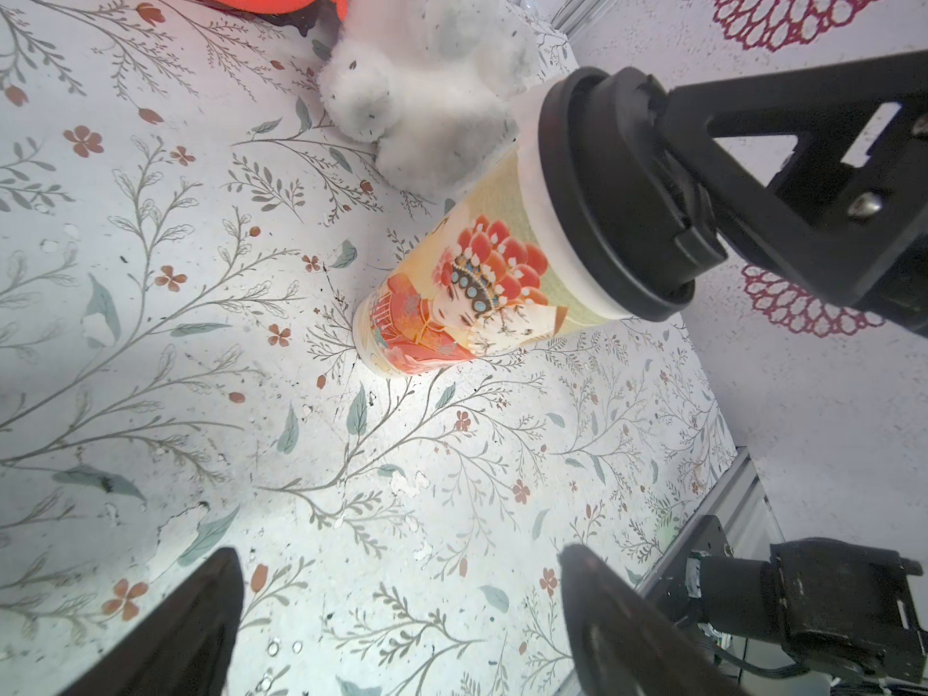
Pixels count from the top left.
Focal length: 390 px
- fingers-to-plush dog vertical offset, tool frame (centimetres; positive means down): -12.3
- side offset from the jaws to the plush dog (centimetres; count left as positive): -0.9
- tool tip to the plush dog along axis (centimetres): 23.4
